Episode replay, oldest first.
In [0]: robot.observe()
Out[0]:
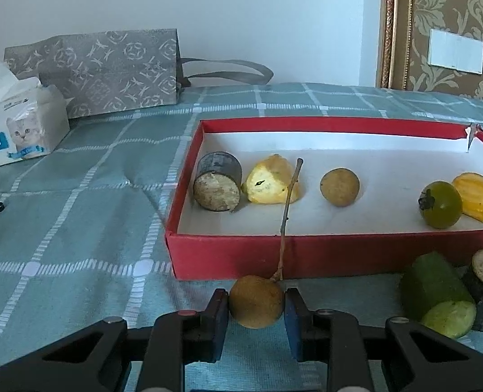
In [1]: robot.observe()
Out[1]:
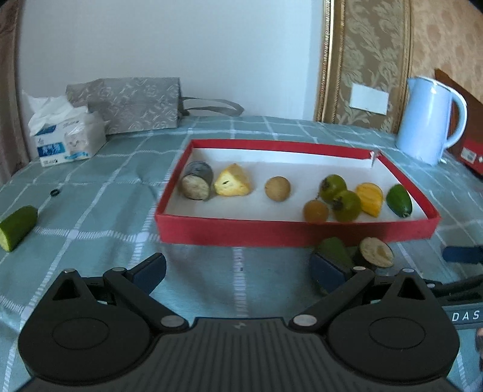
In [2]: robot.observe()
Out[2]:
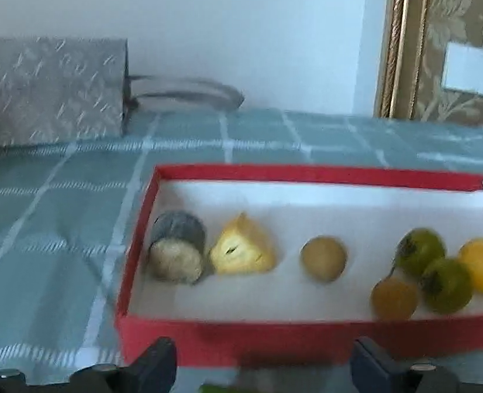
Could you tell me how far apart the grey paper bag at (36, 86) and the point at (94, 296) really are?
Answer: The grey paper bag at (36, 86) and the point at (94, 296) are 322mm apart.
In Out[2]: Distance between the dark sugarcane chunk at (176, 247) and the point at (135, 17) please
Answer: The point at (135, 17) lies at a distance from the dark sugarcane chunk at (176, 247) of about 616mm.
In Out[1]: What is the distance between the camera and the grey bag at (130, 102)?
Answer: The distance from the camera to the grey bag at (130, 102) is 425mm.
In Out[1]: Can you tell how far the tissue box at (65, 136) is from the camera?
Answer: From where the picture was taken, the tissue box at (65, 136) is about 308mm away.
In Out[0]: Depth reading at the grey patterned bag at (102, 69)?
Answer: Seen from the camera, the grey patterned bag at (102, 69) lies at a depth of 449mm.
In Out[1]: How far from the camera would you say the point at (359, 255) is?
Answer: In camera coordinates, the point at (359, 255) has a depth of 154mm.
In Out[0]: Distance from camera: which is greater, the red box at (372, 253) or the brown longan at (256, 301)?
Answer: Comparing the brown longan at (256, 301) and the red box at (372, 253), the more distant object is the red box.
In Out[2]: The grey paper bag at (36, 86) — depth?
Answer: The grey paper bag at (36, 86) is at a depth of 463mm.
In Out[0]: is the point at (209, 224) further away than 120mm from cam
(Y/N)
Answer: Y.
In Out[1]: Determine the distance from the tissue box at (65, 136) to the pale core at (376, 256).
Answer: As the crow flies, the tissue box at (65, 136) to the pale core at (376, 256) is 480mm.
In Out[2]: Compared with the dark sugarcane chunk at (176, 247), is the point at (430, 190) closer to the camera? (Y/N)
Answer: N.
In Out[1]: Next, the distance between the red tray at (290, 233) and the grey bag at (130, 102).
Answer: A straight line from the red tray at (290, 233) to the grey bag at (130, 102) would be 444mm long.
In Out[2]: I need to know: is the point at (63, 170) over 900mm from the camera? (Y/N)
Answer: N.
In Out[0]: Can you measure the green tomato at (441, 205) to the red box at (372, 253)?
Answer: From the green tomato at (441, 205) to the red box at (372, 253) it is 77mm.
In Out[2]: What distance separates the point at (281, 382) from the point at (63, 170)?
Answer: The estimated distance from the point at (63, 170) to the point at (281, 382) is 324mm.
